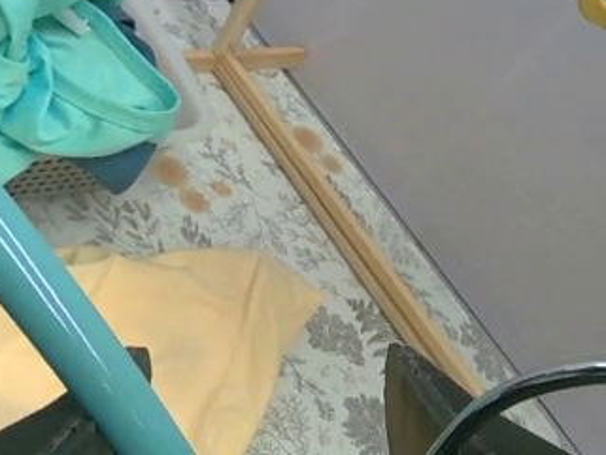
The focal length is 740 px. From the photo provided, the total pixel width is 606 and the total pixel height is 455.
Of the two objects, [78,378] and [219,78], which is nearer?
[78,378]

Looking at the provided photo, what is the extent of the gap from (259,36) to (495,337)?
47.4 cm

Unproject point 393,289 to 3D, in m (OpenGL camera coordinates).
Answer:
(0.088, -0.062, -0.729)

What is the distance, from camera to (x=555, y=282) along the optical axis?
2.503 ft

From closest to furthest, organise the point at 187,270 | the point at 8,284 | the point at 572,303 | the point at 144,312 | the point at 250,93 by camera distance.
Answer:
the point at 8,284 < the point at 144,312 < the point at 187,270 < the point at 572,303 < the point at 250,93

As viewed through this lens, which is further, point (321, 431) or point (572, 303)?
point (572, 303)

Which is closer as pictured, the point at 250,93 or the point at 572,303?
the point at 572,303

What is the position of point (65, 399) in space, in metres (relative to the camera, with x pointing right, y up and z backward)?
(-0.035, -0.026, -0.108)

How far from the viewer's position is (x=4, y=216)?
9.3 cm

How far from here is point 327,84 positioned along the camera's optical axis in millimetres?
915

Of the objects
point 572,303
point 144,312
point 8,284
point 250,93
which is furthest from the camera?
point 250,93

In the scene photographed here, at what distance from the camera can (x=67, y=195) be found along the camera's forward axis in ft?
2.07

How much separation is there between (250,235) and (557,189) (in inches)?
12.14

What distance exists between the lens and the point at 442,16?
2.618 ft

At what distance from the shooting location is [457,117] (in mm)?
806

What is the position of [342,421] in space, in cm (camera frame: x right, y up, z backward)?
(3.4, -16.6, -62.7)

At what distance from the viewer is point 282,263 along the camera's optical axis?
71.0 cm

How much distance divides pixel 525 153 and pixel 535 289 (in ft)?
0.46

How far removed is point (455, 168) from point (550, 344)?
0.693ft

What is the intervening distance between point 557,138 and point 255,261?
12.57 inches

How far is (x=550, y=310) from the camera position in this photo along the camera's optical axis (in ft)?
2.53

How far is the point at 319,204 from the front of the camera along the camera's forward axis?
776mm

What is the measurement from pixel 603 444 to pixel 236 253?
1.388 feet
